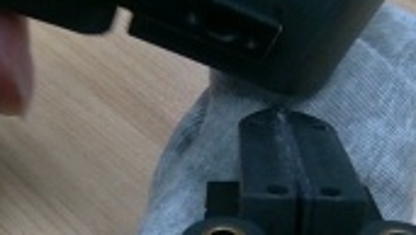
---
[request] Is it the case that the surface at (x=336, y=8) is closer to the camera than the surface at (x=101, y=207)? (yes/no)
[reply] Yes
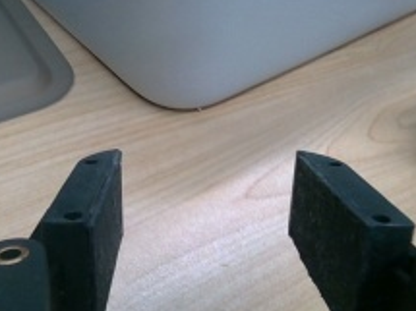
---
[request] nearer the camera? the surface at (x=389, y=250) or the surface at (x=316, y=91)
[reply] The surface at (x=389, y=250)
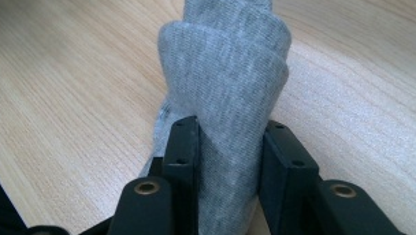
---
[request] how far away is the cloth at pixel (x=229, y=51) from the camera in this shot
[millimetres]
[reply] 80 mm
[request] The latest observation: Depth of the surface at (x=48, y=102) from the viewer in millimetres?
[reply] 167 mm
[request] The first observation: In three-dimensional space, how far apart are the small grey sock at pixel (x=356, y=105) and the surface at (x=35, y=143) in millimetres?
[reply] 97 mm
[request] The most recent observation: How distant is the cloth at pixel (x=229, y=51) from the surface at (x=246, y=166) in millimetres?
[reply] 32 mm
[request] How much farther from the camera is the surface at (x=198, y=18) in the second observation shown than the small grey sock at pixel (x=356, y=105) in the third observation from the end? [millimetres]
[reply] 69 mm
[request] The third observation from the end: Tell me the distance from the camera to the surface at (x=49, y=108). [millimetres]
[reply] 162 mm
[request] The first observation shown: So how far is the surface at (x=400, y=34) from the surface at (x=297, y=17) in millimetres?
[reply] 28 mm
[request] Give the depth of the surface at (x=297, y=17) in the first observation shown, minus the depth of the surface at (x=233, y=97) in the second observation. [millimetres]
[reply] -133 mm
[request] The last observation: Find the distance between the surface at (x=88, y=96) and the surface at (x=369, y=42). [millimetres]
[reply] 140 mm
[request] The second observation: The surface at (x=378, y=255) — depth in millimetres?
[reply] 73 mm
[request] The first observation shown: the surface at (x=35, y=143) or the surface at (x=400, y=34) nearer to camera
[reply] The surface at (x=400, y=34)
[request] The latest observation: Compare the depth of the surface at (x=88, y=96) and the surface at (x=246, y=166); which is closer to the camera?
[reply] The surface at (x=246, y=166)
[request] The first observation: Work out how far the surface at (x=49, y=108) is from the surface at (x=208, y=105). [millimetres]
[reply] 75 mm
